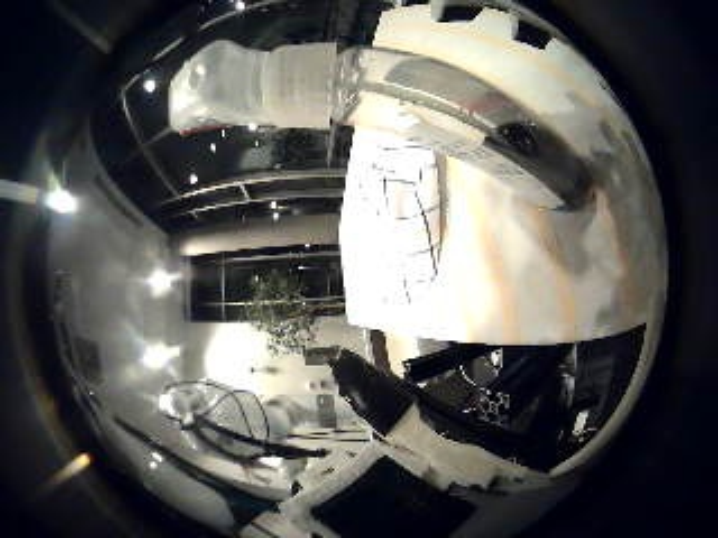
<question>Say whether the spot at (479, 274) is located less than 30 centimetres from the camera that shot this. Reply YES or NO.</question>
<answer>YES.</answer>
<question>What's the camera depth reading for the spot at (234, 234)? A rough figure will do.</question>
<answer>234 centimetres.</answer>
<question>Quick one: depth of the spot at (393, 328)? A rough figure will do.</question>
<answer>46 centimetres.</answer>
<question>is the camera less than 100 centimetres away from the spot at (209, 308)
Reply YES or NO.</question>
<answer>NO.</answer>
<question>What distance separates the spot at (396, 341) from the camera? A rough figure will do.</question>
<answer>117 centimetres.</answer>
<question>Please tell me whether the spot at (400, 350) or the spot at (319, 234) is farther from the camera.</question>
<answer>The spot at (319, 234).</answer>
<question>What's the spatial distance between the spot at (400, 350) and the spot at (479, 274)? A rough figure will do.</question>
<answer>110 centimetres.</answer>
